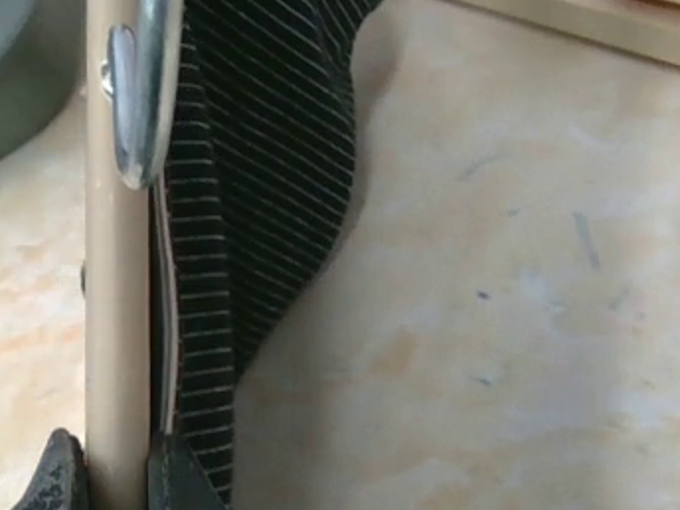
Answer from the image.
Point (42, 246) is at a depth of 43.3 cm.
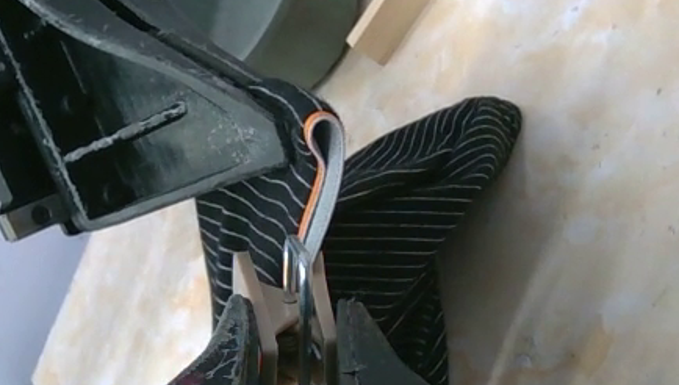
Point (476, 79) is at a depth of 32.6 cm.
